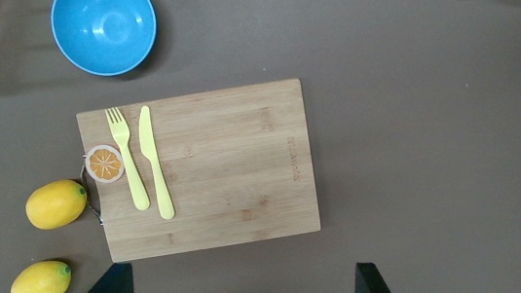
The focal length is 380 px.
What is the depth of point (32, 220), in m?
0.528
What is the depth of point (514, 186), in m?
0.599
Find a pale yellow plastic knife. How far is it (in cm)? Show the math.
Pixel: (147, 143)
Opposite edges: (140, 111), (167, 218)
Span in the image = √((167 − 140)² + (218 − 111)²) = 110 px
Physical span ≈ 16.7 cm
Depth = focal length × physical span / span in the image = 380 × 16.7 / 110 = 57.7 cm
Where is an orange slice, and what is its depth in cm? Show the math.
Pixel: (104, 165)
Opposite edges: (85, 164), (123, 164)
Span in the image = 123 − 85 = 38 px
Physical span ≈ 5.6 cm
Depth = focal length × physical span / span in the image = 380 × 5.6 / 38 = 56.0 cm
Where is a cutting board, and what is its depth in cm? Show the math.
Pixel: (234, 151)
Opposite edges: (96, 187), (310, 154)
Span in the image = √((310 − 96)² + (187 − 154)²) = 217 px
Physical span ≈ 32.3 cm
Depth = focal length × physical span / span in the image = 380 × 32.3 / 217 = 56.6 cm
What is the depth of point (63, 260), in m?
0.593
